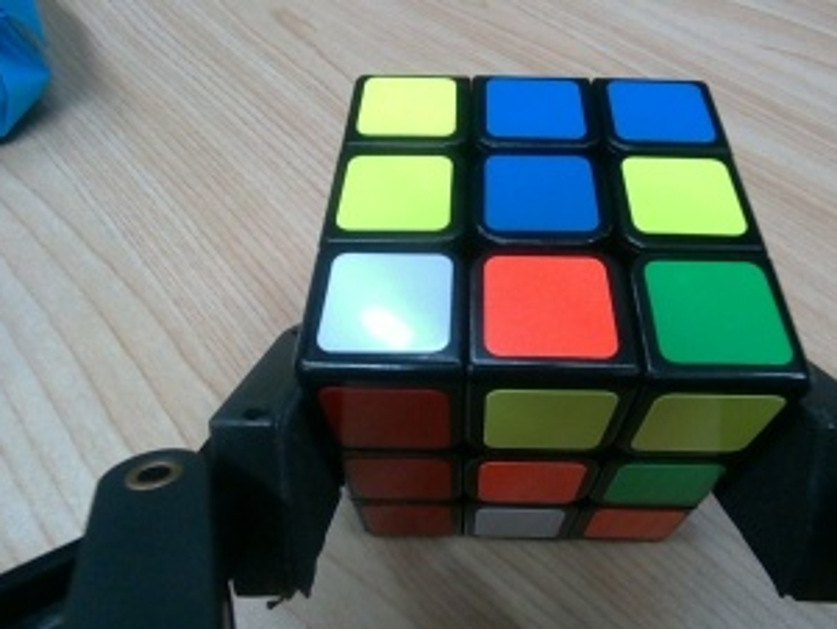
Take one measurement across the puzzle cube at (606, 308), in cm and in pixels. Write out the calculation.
True size ≈ 5.2 cm
Edges: (310, 303), (786, 312)
Apparent size = √((786 - 310)² + (312 - 303)²) = 476 px
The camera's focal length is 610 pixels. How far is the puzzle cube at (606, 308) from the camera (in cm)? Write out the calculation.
Depth = focal length × true size / apparent size = 610 × 5.2 / 476 = 6.7 cm
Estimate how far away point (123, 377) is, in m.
0.128
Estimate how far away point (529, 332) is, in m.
0.064
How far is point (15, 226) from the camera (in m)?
0.155
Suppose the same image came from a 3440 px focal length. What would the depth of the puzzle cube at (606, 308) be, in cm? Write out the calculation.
Depth = focal length × true size / apparent size = 3440 × 5.2 / 476 = 37.6 cm
